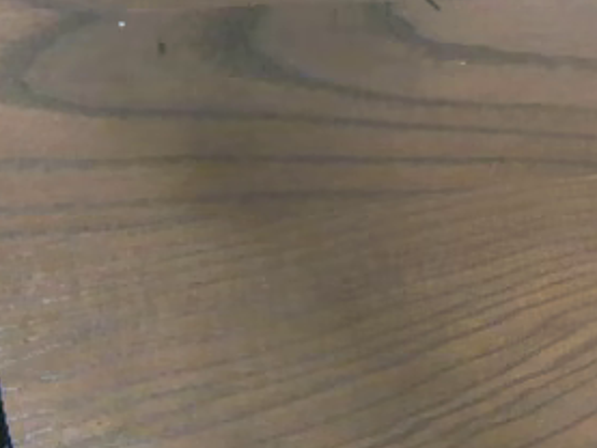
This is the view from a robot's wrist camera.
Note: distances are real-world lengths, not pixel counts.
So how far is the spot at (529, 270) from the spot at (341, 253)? 88 mm.
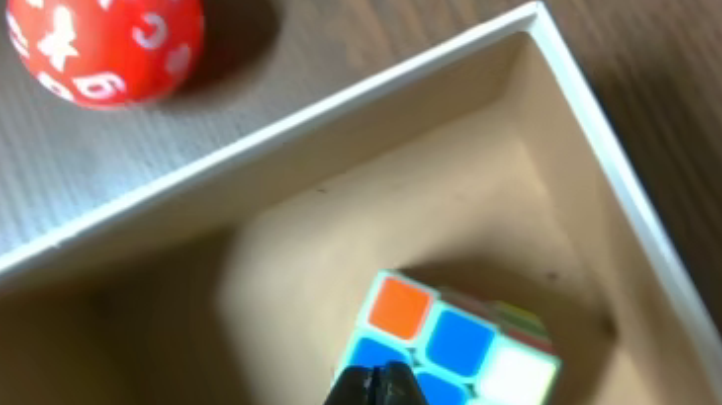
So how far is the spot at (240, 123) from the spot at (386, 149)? 62 mm.
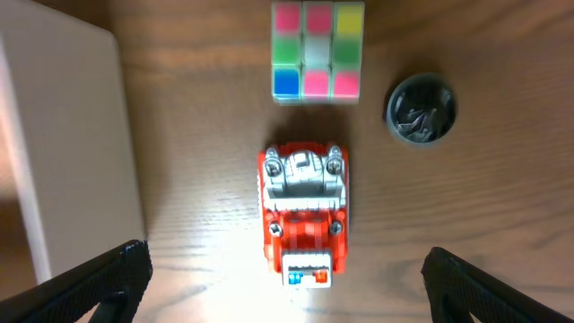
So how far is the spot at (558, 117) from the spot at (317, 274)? 229 mm.
